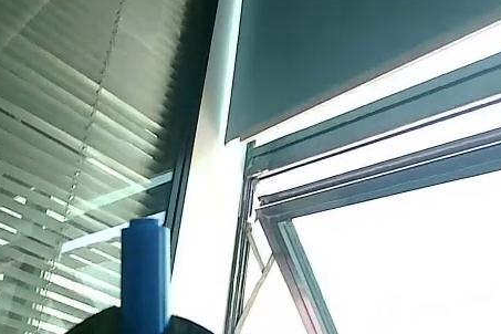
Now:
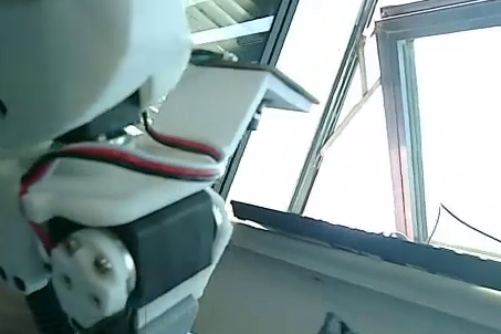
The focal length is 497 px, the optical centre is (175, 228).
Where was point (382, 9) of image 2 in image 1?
[259, 198]
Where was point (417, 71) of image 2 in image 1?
[302, 243]
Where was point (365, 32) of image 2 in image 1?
[249, 220]
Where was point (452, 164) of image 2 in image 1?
[357, 320]
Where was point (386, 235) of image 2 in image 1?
out of view
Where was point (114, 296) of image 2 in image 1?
out of view
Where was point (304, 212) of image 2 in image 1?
out of view
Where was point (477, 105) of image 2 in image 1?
[360, 267]
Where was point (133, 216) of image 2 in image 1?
out of view
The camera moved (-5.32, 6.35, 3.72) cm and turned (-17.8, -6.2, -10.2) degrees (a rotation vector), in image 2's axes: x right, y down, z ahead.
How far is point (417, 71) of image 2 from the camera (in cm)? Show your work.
Match in image 1: (302, 243)
Lens distortion: small
Corrected for the turn = (302, 243) rotated by (17.8, 6.2, 10.2) degrees = (376, 113)
Shift in y = 113 - 71 = 42 px
Pixels from centre = 113 - 228 = -115 px
Depth = (focal length * move down - pixels from centre * move ahead) / shift = (497 * 6.35 - (-115) * 3.72) / 42 = (3155.95 - (-427.8)) / 42 = 3583.75 / 42 = 85.3 cm
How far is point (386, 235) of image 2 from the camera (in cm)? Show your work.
Match in image 1: out of view, so can't triangulate
Depth by eye ~ 47.9 cm
